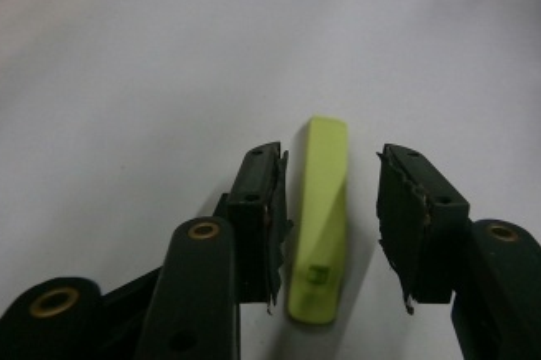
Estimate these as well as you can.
At its longest, the slim light-green strip at (319, 263) measures roughly 6 centimeters.
The slim light-green strip at (319, 263) appears at a camera distance of 10 centimeters.
